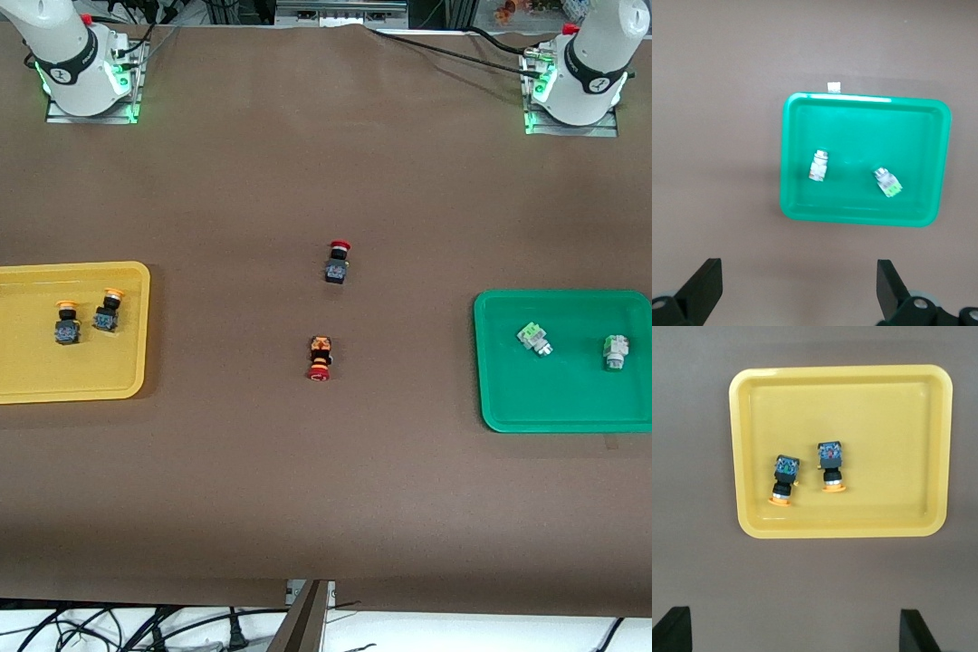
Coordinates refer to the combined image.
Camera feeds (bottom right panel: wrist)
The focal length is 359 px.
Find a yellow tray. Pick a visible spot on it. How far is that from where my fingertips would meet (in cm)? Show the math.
Where the fingertips would meet: pixel (799, 618), depth ≈ 16.4 cm
Yellow tray: pixel (895, 422), depth ≈ 56.4 cm
Forward = object depth − fingertip depth = 56.4 − 16.4 = 40.0 cm
Right of the fingertips ≈ 12.4 cm
Down from the fingertips ≈ -16.3 cm
Distance = √(forward² + right² + down²) = √(40.0² + 12.4² + (-16.3)²) = 44.9 cm
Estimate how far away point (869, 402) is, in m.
0.558
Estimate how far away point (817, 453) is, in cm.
57.7
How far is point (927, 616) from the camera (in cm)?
63.5
